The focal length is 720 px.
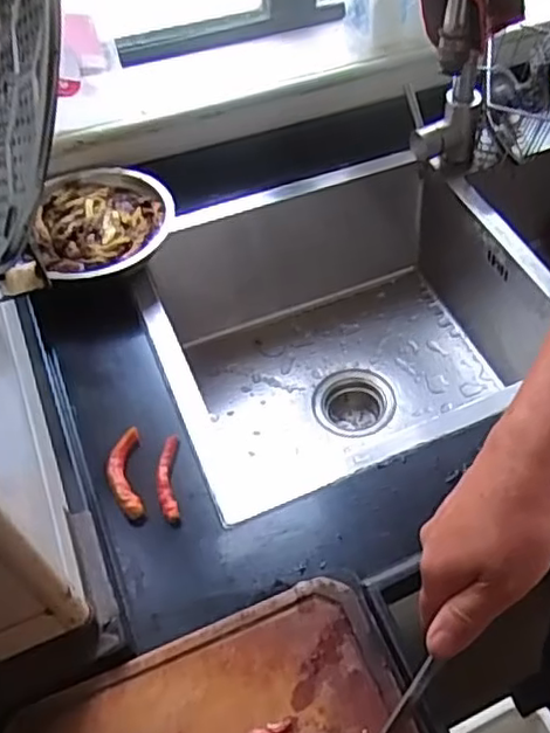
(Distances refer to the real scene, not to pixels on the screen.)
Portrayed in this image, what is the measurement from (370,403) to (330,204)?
0.27 meters

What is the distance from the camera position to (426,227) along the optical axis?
1010 millimetres

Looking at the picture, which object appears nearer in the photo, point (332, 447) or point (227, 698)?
point (227, 698)

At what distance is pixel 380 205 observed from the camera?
95.9 centimetres

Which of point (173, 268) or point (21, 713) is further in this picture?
point (173, 268)

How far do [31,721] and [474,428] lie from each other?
42.7 centimetres

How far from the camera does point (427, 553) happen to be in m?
0.44

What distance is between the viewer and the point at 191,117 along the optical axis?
0.88 metres

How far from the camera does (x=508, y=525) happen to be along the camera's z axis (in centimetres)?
39.9

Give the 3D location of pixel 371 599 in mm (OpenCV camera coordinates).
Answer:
(81, 190, 587)

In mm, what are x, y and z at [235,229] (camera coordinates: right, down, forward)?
(-43, -170, 906)

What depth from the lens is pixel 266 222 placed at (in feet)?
3.00

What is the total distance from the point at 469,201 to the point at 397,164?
0.11 m

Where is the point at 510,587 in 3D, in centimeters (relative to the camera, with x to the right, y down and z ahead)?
(13.7, 12.7, 40.3)

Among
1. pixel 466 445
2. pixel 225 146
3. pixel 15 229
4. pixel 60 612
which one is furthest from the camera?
pixel 225 146

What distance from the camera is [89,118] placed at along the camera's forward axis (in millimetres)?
871

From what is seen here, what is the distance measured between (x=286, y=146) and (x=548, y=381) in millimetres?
645

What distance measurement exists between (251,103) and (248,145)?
6.3 centimetres

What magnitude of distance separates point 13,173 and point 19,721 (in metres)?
0.40

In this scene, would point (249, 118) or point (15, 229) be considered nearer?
point (15, 229)

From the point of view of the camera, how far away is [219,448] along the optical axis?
0.92 metres

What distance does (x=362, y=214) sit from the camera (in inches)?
37.82

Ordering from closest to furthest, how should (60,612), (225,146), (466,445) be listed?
1. (60,612)
2. (466,445)
3. (225,146)
